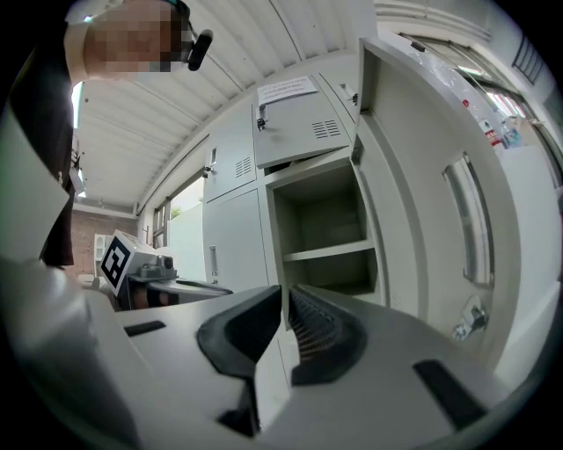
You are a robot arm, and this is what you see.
Input: depth from camera for the point at (347, 137)
[m]
Output: 0.292
Input: Less than 0.84 m from the camera: is that where the point at (195, 139) is? True or false?
Output: false
Input: is the point at (178, 195) nearer to camera compared to the point at (191, 170)
True or false?
Output: false
Input: Report the depth value at the point at (246, 189). [m]
Output: 0.413
Input: Need to know the nearer one: the point at (238, 223) or the point at (382, 258).
Output: point at (382, 258)
Input: Now find how far the point at (191, 170) is from the point at (382, 258). [m]
Output: 2.741
